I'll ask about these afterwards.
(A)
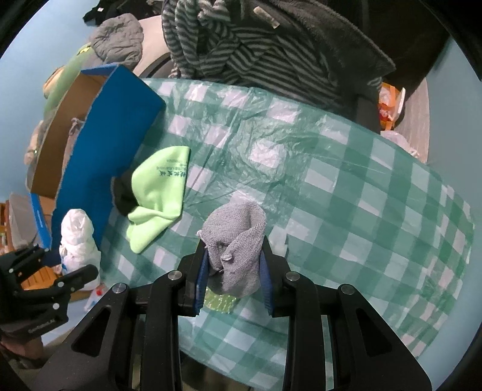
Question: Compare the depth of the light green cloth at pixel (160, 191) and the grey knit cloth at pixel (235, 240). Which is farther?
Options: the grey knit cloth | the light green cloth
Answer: the light green cloth

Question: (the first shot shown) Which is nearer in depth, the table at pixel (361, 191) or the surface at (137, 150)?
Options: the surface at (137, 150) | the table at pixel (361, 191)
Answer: the table at pixel (361, 191)

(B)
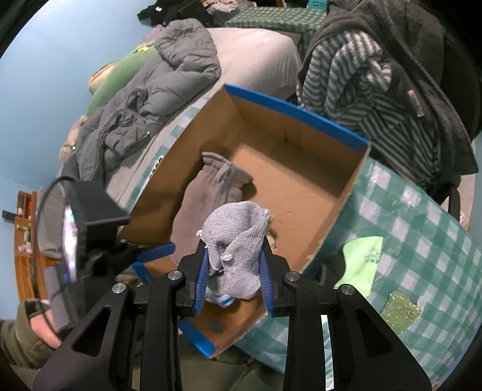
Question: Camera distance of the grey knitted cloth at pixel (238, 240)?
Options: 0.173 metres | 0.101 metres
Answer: 0.101 metres

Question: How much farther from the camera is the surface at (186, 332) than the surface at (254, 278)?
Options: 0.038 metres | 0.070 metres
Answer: 0.070 metres

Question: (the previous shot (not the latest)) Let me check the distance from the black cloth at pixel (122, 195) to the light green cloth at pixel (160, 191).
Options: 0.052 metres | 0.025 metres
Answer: 0.052 metres

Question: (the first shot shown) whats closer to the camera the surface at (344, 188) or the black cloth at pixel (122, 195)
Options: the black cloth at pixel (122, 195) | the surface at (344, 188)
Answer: the surface at (344, 188)

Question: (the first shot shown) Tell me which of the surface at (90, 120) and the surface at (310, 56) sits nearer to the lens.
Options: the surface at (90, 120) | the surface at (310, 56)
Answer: the surface at (90, 120)

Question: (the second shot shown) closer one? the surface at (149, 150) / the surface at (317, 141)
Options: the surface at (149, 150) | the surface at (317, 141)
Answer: the surface at (317, 141)

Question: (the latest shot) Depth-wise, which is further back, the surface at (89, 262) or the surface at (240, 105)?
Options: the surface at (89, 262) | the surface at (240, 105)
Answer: the surface at (240, 105)

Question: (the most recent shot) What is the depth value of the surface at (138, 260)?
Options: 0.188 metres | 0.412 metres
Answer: 0.188 metres

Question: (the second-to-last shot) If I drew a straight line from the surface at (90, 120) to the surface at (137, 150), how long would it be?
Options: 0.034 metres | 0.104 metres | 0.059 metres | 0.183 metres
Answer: 0.104 metres

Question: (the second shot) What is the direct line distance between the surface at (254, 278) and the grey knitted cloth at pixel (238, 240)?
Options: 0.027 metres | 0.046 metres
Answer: 0.027 metres

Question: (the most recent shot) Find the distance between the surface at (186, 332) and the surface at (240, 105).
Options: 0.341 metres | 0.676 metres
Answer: 0.341 metres

